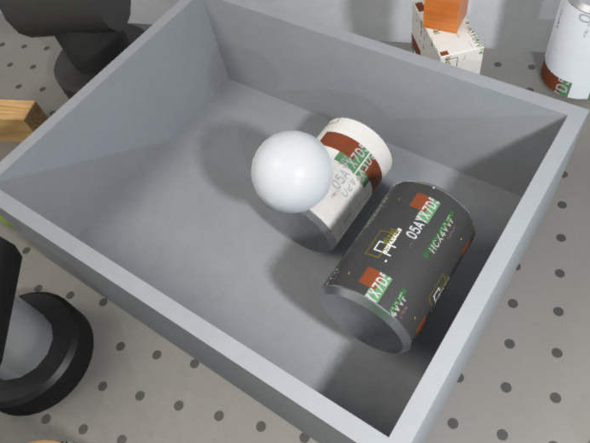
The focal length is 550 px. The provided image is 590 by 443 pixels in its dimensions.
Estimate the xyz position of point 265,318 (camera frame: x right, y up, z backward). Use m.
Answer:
(-0.026, -0.086, -0.489)

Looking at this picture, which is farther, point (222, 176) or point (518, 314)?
point (222, 176)

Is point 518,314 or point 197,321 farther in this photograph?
point 518,314

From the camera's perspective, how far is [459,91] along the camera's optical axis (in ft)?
1.51

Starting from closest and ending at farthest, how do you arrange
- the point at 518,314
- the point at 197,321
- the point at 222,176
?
the point at 197,321
the point at 518,314
the point at 222,176

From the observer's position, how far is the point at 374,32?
2.718 feet

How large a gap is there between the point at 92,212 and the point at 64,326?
138 millimetres

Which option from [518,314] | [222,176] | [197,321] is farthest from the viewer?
[222,176]

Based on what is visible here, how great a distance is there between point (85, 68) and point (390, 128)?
14.34 inches

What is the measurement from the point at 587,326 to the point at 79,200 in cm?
47.8

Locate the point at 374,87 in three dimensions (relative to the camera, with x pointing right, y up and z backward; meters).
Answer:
(0.076, 0.127, -0.521)

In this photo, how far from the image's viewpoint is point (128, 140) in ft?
1.88

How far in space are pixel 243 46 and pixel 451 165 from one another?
0.839 ft

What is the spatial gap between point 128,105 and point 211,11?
0.13 metres

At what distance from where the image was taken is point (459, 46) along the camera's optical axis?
478 mm

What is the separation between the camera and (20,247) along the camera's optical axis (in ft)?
1.90

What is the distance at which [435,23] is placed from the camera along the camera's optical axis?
488 mm

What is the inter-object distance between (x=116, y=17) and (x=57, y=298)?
12.16 inches

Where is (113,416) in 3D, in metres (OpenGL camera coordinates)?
(-0.152, -0.163, -0.466)

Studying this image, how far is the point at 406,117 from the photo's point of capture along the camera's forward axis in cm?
52.7

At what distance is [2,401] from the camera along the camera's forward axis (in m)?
0.45

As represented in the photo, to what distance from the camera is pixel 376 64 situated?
0.50m
